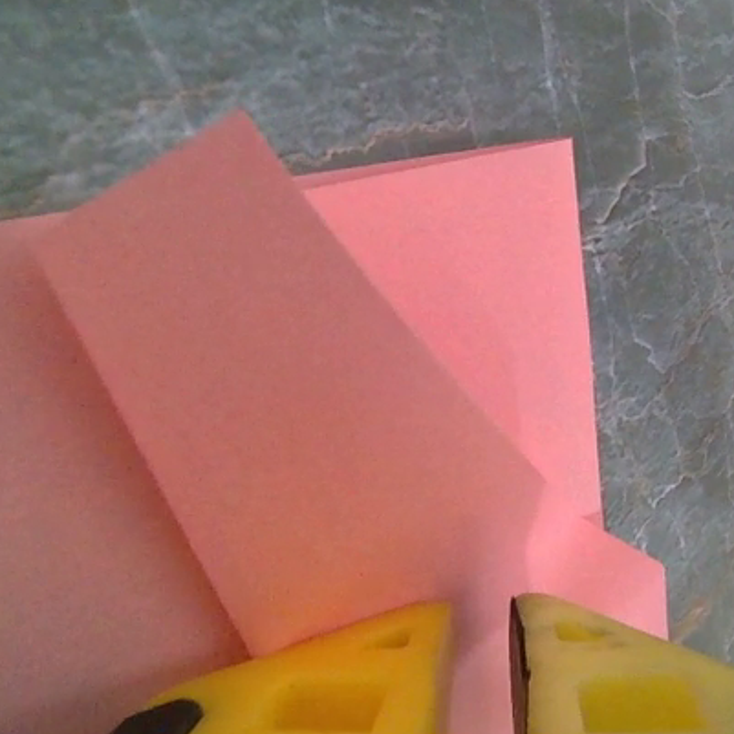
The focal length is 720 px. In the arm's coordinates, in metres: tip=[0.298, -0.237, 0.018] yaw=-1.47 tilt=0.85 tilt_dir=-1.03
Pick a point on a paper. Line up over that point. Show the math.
Paper: pixel (323, 484)
Going straight down, the gripper lands at: (469, 633)
Gap right in the picture: about -0.022 m
Gap up in the picture: about 0.025 m
Picture right, in the arm's axes = (cos(yaw), sin(yaw)) = (cos(-1.47), sin(-1.47)) = (0.101, -0.995)
Picture up, in the arm's axes = (-sin(yaw), cos(yaw)) = (0.995, 0.101)
Move = gap right * picture right + gap up * picture up = -0.022 * (0.101, -0.995) + 0.025 * (0.995, 0.101) = (0.023, 0.024) m
Goal = tip + move = (0.298, -0.237) + (0.023, 0.024) = (0.321, -0.213) m
Length of the move = sqrt(0.023^2 + 0.024^2) = 0.033 m
Already lined up (within 0.02 m)? 0.033 >= 0.02, so no
